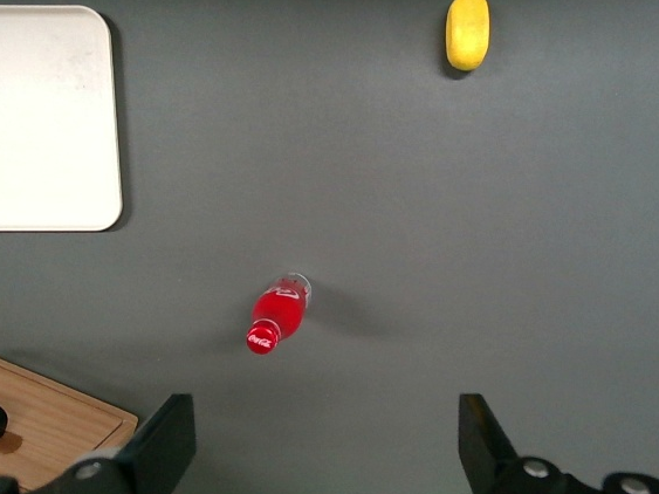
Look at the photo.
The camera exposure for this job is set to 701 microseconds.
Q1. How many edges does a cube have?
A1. Twelve edges

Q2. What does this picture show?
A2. A grey surface seen from above holds a small red bottle, a yellow object, a white tray and part of a wooden item, with dark gripper fingers at the bottom edge.

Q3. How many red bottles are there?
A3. One

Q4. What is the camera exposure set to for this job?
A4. 701 microseconds

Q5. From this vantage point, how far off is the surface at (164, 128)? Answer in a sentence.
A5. The estimated depth of the surface at (164, 128) from the camera is 577 millimetres.

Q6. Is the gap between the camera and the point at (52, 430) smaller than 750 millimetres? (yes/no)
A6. yes

